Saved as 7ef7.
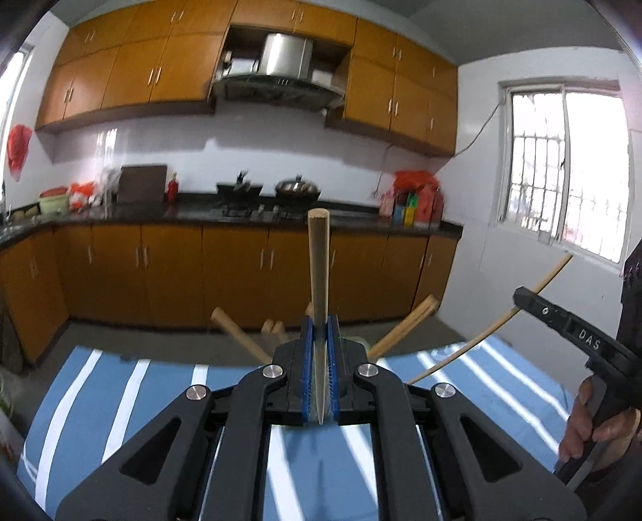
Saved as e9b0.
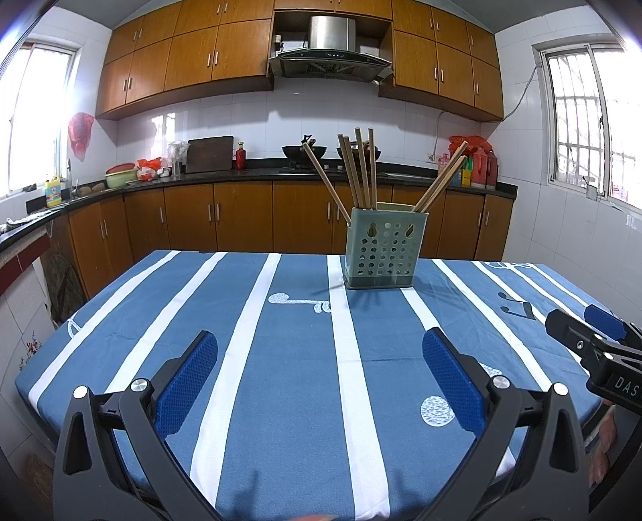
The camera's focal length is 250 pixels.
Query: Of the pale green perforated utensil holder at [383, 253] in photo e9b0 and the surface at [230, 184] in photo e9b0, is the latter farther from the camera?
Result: Yes.
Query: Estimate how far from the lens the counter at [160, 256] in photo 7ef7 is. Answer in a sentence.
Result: The depth is 3.9 feet.
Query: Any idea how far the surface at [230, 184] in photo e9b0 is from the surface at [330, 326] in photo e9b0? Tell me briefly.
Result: About 4.4 feet, straight-line.
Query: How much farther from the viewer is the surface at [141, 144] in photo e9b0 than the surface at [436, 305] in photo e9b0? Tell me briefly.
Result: 4.2 feet behind.
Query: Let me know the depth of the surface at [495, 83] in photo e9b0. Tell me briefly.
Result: Close to 4.4 feet.
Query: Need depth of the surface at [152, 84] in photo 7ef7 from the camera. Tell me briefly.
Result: Maybe 3.2 feet.
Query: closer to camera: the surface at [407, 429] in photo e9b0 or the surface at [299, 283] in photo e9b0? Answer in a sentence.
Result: The surface at [407, 429] in photo e9b0 is closest.
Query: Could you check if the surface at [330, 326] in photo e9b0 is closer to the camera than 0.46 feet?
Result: No.
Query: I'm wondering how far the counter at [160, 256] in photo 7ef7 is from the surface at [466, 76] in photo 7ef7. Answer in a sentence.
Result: It comes to 9.3 feet.
